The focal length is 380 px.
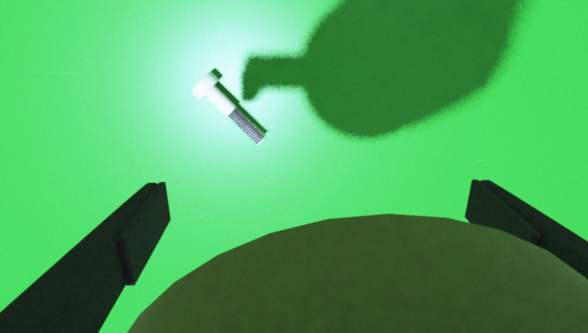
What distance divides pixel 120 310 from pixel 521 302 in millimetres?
283

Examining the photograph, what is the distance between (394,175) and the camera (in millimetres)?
225

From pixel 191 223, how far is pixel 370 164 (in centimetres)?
11.6

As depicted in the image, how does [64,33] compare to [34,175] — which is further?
[34,175]

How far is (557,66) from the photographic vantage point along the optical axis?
0.203 m

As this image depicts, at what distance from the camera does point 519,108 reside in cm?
21.1

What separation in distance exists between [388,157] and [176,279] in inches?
6.21

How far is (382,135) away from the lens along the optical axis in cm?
21.6

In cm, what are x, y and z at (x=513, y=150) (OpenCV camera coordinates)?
(12.8, -0.9, 22.0)

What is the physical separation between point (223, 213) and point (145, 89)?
8.4 centimetres

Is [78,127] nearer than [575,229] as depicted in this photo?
Yes

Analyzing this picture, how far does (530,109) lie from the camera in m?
0.211

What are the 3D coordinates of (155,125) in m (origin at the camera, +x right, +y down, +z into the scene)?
(-0.078, -0.023, 0.212)

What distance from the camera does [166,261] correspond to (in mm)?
245

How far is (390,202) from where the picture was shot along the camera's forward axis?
23.1 cm

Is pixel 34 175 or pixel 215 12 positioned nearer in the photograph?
pixel 215 12

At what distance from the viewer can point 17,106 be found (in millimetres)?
208

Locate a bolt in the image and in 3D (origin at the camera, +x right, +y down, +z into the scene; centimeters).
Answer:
[227,107], at (-3.5, -3.1, 19.8)
